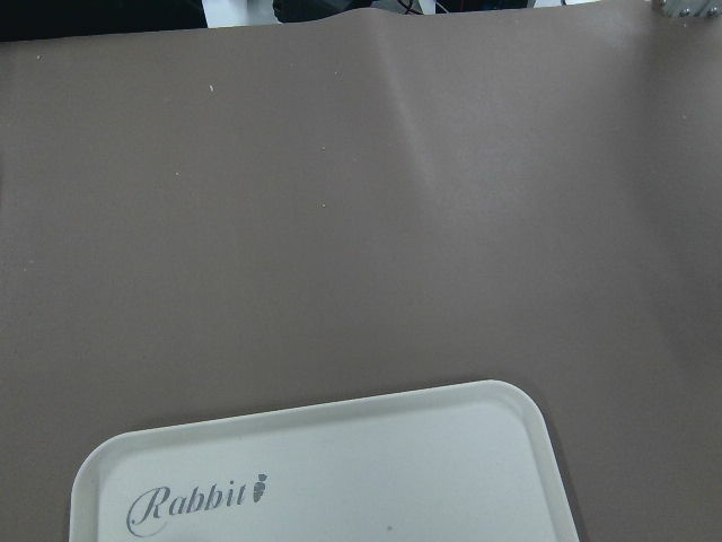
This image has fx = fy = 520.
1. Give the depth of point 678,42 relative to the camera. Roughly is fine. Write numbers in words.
fifty-four centimetres
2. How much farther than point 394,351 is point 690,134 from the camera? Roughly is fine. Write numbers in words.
ten centimetres
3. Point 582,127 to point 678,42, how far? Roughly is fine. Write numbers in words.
seventeen centimetres
